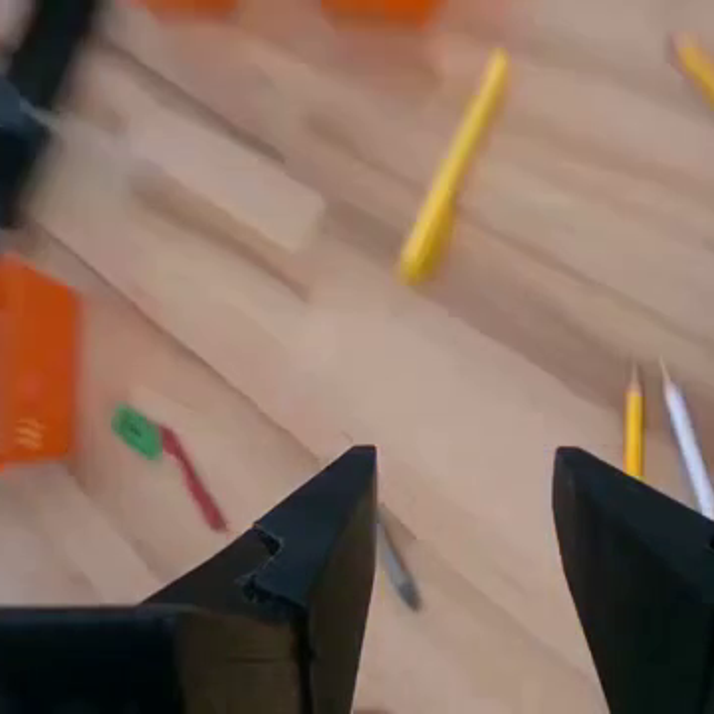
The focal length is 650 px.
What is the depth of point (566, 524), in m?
0.099
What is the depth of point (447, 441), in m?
0.346
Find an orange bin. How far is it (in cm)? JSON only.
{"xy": [30, 314], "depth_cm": 45.7}
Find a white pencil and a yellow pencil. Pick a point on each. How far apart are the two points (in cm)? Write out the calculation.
White pencil: pixel (683, 429), depth ≈ 28.9 cm
Yellow pencil: pixel (427, 237), depth ≈ 35.5 cm
Difference across the image ≈ 15.1 cm
Depth difference = 35.5 − 28.9 = 6.6 cm
Distance = √(difference across the image² + depth difference²) = √(15.1² + 6.6²) = 16.5 cm
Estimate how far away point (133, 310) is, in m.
0.471
